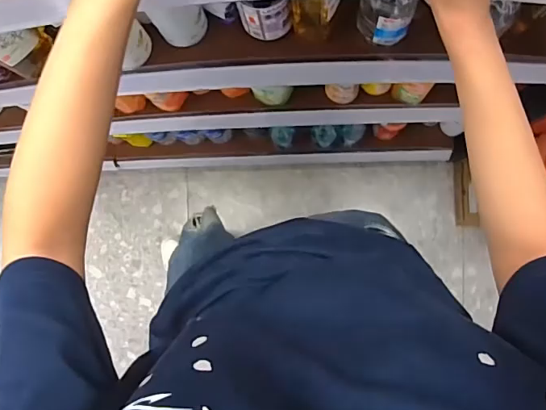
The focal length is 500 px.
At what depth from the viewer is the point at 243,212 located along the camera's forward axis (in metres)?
1.490

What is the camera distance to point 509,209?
35.6 centimetres

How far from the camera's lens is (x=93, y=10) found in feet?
0.858

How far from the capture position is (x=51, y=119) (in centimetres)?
28.0

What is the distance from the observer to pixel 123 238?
1536 millimetres

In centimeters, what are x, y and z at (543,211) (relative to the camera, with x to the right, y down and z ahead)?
(22.1, 0.7, 35.8)

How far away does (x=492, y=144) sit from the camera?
1.172 ft

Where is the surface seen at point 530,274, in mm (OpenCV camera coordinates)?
(207, 56, 355)

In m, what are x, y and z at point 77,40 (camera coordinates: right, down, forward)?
(-0.116, -0.099, 0.268)

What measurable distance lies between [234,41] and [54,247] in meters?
0.458

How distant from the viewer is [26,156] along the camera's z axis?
289mm

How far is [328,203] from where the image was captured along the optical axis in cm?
151.5

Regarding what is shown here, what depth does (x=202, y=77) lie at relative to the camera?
902mm
